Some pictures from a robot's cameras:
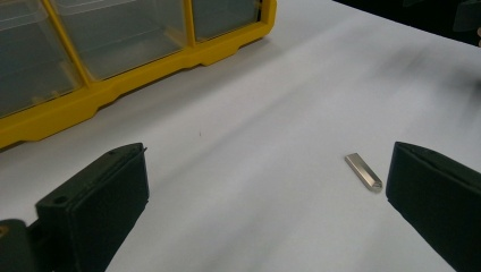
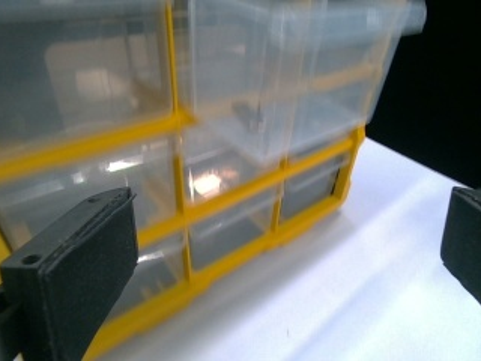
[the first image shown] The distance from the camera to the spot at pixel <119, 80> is 242 mm.
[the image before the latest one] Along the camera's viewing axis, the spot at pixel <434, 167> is 71 mm out.
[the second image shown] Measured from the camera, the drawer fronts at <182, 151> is 244 mm away.
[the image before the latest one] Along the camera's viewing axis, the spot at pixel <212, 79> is 290 mm out.
